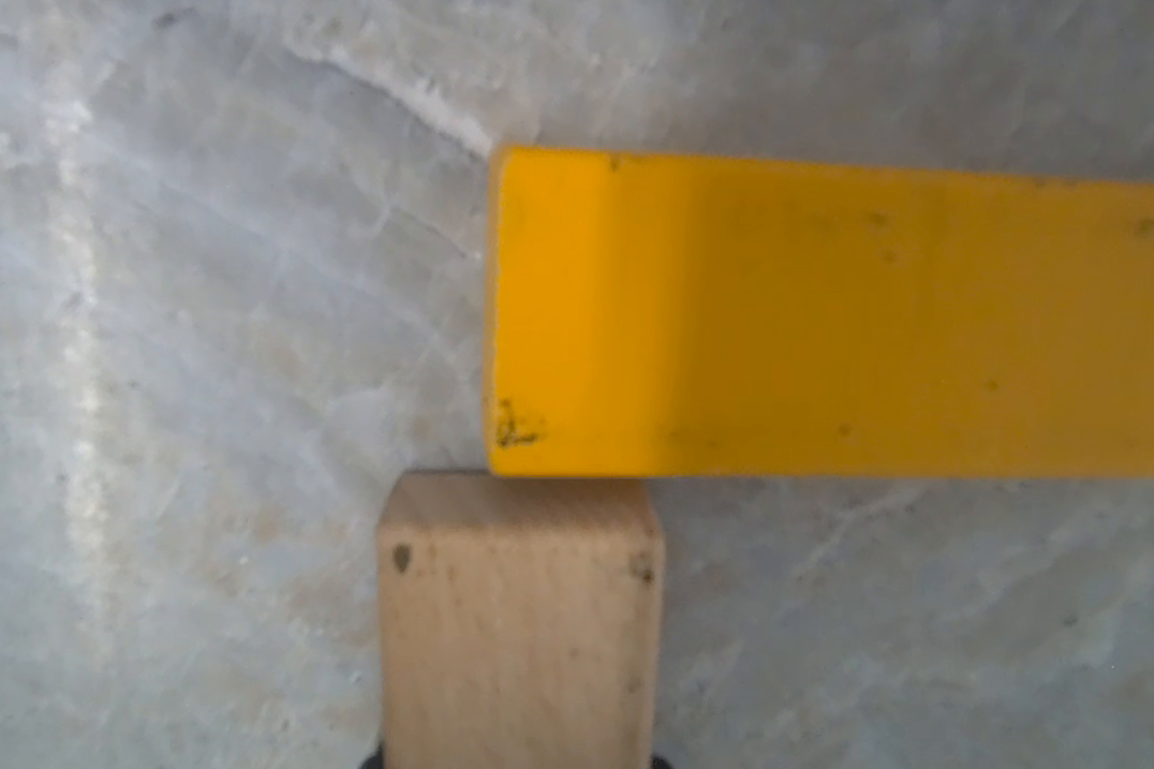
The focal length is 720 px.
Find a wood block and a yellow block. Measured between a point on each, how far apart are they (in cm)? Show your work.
Wood block: pixel (515, 567), depth: about 7.4 cm
Yellow block: pixel (736, 313), depth: about 7.0 cm
Difference in the image plane: about 3.2 cm
Depth difference = 7.4 - 7.0 = 0.4 cm
Straight-line distance = sqrt(difference in the image plane^2 + depth difference^2) = sqrt(3.2^2 + 0.4^2) = 3.2 cm
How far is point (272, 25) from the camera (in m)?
0.07
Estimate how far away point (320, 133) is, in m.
0.07
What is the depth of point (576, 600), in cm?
7.5
